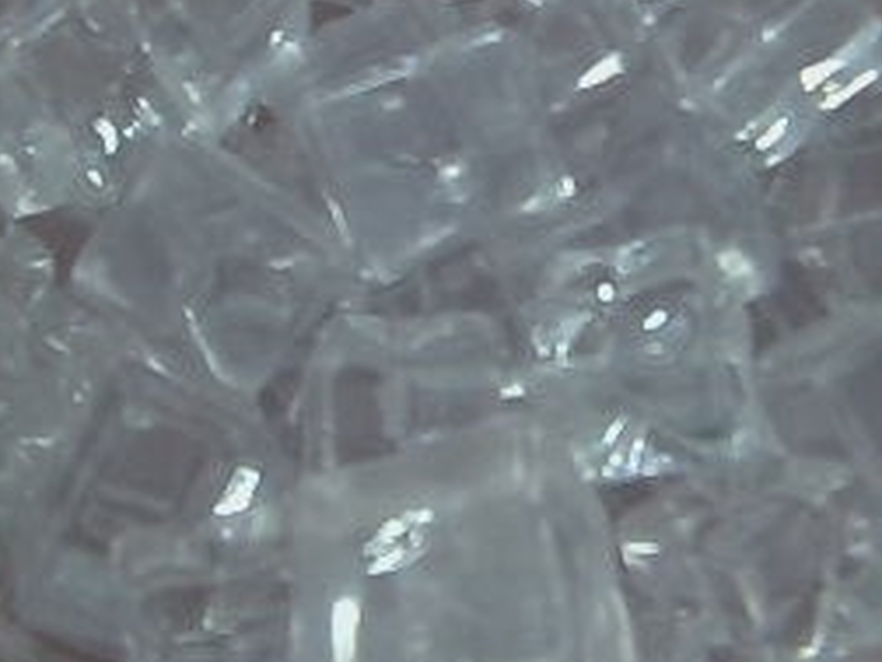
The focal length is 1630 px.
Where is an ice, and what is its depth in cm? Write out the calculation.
Position in the image: (463, 625)
Opposite edges: (291, 631), (611, 570)
Size in pixels = sqrt((611 - 291)^2 + (631 - 570)^2) = 326 px
Physical size ≈ 2.9 cm
Depth = focal length * physical size / size in pixels = 1630 * 2.9 / 326 = 14.5 cm
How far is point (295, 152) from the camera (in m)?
0.19
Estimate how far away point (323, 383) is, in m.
0.17
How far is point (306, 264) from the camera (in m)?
0.18
